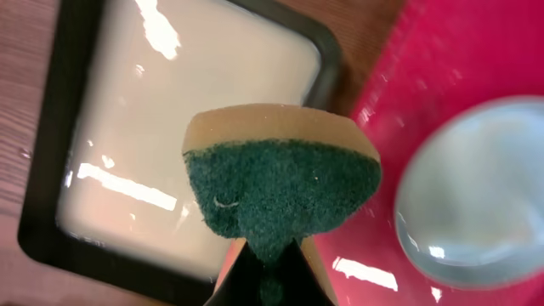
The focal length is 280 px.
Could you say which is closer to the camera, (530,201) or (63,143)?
(63,143)

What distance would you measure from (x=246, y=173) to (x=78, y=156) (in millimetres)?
232

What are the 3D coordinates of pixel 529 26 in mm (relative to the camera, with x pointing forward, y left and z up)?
(217, -203, 101)

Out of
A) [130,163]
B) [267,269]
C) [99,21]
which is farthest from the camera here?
[130,163]

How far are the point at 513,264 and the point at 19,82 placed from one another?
0.490 m

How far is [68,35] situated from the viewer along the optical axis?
0.190 m

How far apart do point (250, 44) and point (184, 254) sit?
0.669 ft

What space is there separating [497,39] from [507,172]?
0.119 m

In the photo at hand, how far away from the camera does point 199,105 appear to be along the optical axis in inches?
9.00

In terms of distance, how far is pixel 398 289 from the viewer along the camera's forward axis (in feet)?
0.952

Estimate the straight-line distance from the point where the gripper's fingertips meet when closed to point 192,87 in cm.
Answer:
16.8

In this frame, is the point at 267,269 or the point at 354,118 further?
the point at 354,118

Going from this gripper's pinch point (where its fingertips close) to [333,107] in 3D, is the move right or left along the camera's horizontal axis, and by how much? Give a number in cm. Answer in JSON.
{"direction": "right", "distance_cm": 5.2}

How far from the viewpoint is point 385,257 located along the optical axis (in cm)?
27.8

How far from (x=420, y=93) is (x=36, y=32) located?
31.1 centimetres

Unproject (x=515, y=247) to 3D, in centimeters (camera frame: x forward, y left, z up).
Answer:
(27.6, -24.5, -9.5)

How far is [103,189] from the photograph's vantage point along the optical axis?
0.247 meters

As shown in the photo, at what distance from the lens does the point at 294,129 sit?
7.5 centimetres

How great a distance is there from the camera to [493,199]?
0.259 meters

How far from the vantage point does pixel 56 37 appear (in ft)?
0.600

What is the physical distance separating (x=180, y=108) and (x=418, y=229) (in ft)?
0.818

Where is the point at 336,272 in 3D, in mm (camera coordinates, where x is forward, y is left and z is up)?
(281, -65, -122)

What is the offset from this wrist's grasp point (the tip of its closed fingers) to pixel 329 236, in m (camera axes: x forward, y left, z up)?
(0.174, -0.056, -0.047)

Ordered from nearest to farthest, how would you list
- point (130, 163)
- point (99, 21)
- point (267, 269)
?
1. point (267, 269)
2. point (99, 21)
3. point (130, 163)

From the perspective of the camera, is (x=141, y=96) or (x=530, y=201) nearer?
(x=141, y=96)

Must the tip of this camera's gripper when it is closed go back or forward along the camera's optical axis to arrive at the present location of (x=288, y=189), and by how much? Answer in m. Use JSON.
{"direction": "back", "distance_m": 0.021}

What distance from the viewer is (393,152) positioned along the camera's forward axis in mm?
245
